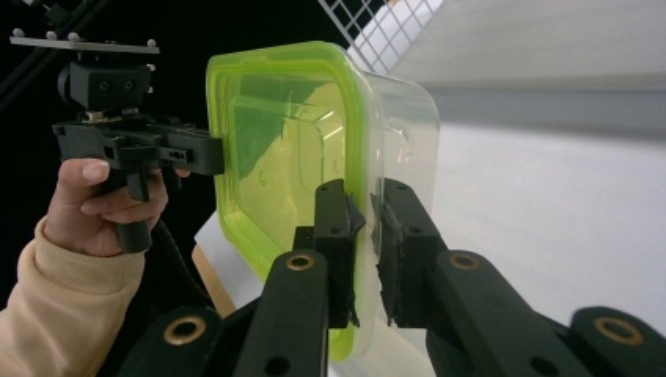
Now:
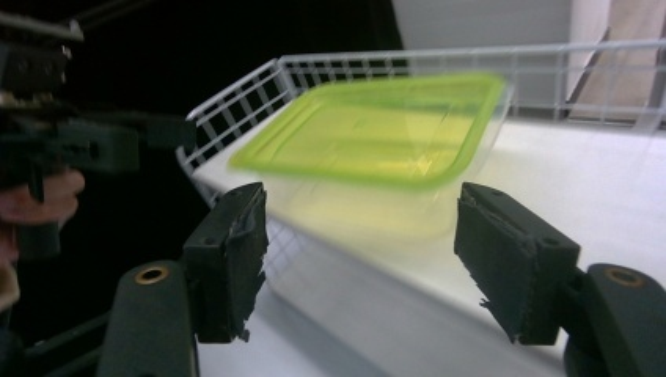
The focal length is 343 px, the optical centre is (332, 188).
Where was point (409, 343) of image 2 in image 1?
[583, 50]
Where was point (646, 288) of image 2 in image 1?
on the gripper
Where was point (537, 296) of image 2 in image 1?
on the gripper
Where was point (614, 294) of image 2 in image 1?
on the gripper
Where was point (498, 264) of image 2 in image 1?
on the gripper
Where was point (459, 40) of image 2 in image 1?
out of view
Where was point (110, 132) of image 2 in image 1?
moved
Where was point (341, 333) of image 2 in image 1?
[481, 84]
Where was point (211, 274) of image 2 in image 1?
on the gripper
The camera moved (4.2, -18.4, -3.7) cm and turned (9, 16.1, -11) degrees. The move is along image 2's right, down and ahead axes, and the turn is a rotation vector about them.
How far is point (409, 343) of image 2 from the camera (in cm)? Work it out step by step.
Match in image 1: (583, 50)
Lens distortion: small
Corrected for the turn = (583, 50) rotated by (-9, -16.1, 11) degrees = (464, 157)
Shift in y = 157 − 343 = -186 px
Pixels from centre = 157 − 188 = -31 px
Depth = (focal length × move down − pixels from centre × move ahead) / shift = (343 × (-18.4) − (-31) × (-3.7)) / (-186) = (-6311.2 − 114.7) / (-186) = -6425.9 / (-186) = 34.5 cm
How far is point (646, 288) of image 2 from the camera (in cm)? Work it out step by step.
Match in image 1: it moves with the camera, so can't triangulate
Estimated depth ≈ 6.0 cm
